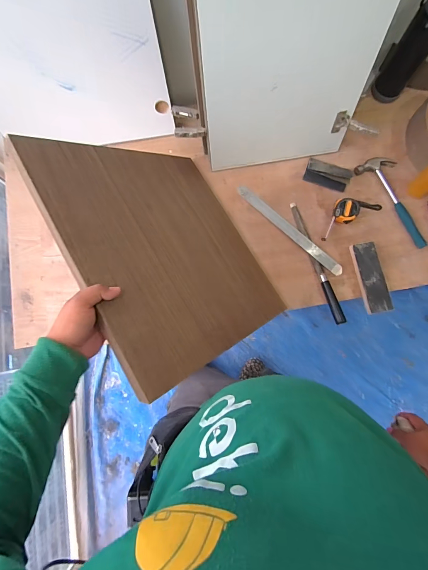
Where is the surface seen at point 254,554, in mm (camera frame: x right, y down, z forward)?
(24, 159, 182)

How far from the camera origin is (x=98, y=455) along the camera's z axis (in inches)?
49.89

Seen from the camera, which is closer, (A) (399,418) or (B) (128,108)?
(A) (399,418)

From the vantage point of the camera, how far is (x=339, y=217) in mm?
743

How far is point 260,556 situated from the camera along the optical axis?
180 mm

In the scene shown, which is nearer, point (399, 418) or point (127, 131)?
point (399, 418)

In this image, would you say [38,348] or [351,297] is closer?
[38,348]

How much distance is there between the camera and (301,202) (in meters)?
0.781

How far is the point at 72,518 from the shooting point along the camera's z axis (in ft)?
3.919

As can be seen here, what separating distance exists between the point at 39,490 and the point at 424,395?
4.576 feet

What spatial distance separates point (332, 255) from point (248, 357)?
700mm

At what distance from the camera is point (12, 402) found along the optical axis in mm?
354

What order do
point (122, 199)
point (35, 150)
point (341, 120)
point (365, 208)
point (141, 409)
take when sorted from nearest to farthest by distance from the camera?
point (35, 150) → point (122, 199) → point (341, 120) → point (365, 208) → point (141, 409)

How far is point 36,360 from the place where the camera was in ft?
1.244

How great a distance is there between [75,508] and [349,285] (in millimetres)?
1324

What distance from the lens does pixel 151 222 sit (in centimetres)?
57.9

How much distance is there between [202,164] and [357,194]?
420mm

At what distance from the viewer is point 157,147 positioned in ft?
2.727

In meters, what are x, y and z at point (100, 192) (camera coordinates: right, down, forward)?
(-0.203, -0.168, 0.542)

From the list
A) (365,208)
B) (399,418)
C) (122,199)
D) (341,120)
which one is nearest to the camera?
(122,199)

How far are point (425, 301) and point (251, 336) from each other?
0.762 meters

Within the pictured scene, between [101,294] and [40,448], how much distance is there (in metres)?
0.193

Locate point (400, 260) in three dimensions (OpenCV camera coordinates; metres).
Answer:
(0.463, -0.061, 0.746)
